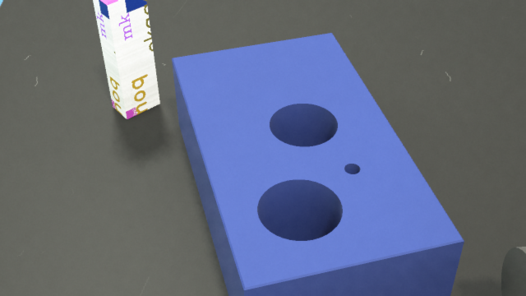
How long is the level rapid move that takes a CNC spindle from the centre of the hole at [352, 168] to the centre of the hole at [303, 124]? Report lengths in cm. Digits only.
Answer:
2.9
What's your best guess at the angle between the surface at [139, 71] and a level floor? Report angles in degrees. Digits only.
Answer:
90
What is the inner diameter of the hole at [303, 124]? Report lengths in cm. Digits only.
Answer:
2.5
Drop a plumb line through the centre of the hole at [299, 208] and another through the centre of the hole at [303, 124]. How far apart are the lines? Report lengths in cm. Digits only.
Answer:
4.3
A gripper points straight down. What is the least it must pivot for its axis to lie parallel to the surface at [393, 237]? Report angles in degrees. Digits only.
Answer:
90
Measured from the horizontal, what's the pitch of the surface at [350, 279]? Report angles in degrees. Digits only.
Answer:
90
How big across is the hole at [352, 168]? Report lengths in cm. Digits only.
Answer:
0.5
